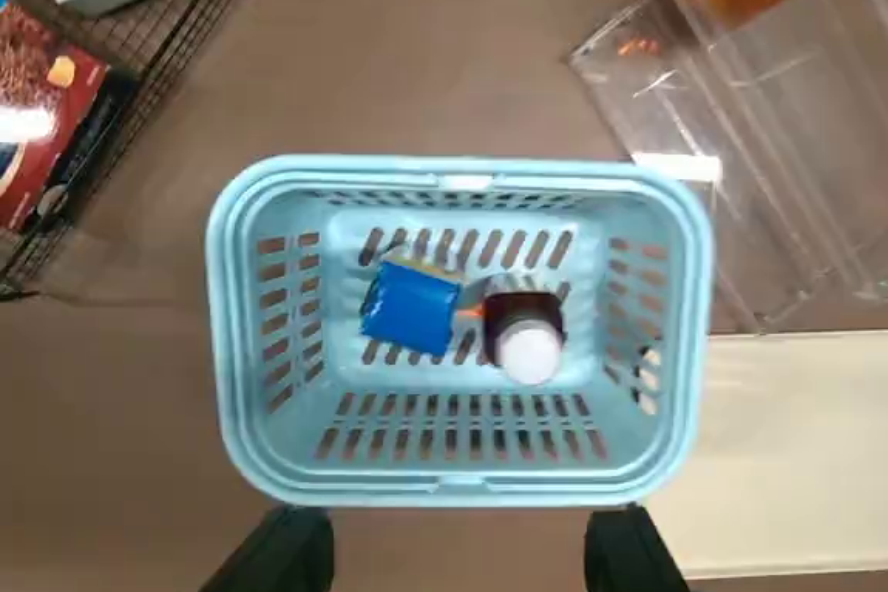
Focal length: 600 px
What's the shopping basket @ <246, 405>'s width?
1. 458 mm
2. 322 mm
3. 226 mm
2
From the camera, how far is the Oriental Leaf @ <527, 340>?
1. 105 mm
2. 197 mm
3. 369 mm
3
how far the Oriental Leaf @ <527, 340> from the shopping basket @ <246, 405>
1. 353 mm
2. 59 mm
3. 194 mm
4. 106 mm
3
